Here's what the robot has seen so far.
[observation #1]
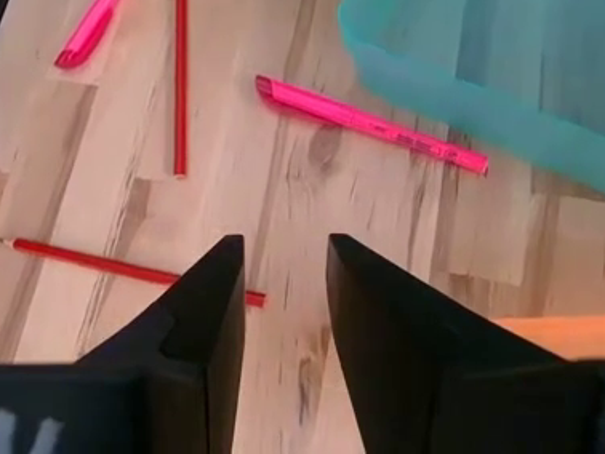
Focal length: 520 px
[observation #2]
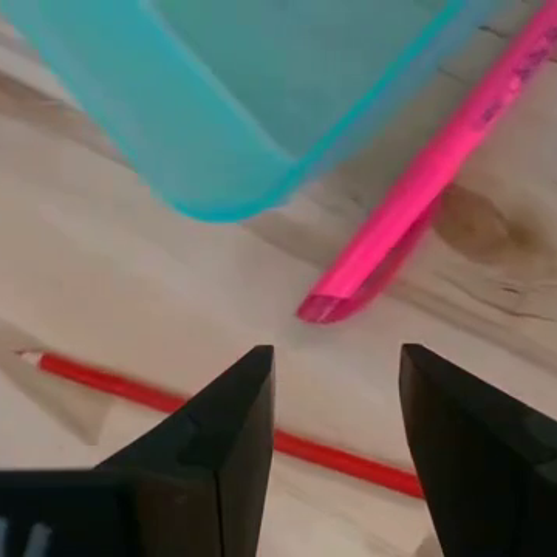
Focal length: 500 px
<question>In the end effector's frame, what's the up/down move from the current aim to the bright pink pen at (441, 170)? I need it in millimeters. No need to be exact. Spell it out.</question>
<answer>up: thirty-five millimetres</answer>
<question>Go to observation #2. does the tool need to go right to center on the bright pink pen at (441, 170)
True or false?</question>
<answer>true</answer>
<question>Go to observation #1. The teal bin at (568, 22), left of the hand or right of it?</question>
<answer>right</answer>
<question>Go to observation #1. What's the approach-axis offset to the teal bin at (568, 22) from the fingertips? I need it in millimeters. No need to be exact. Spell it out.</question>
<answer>two hundred nine millimetres</answer>
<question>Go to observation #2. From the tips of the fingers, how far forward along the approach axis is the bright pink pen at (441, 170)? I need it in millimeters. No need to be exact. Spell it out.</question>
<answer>forty-five millimetres</answer>
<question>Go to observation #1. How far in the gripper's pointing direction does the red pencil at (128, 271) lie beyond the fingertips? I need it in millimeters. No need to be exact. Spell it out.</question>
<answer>one hundred sixty-seven millimetres</answer>
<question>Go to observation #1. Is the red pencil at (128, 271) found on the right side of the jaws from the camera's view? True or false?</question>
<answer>false</answer>
